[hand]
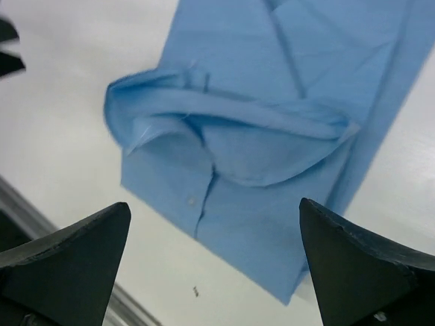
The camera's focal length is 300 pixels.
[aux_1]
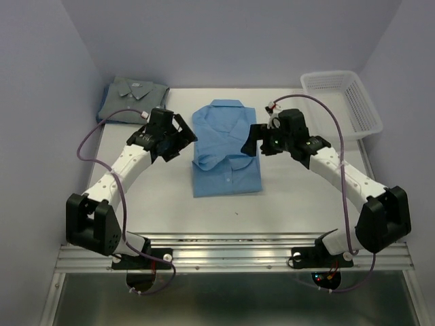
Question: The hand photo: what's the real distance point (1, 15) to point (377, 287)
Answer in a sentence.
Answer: My estimate is 0.69 metres.

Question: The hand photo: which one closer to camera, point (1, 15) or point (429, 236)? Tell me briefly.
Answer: Point (429, 236).

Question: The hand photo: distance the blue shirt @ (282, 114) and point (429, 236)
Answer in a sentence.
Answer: They're about 0.16 metres apart.

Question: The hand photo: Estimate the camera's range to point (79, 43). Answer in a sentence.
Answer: I'd estimate 0.44 metres.

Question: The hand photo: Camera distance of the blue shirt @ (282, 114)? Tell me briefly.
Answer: Close to 0.27 metres.

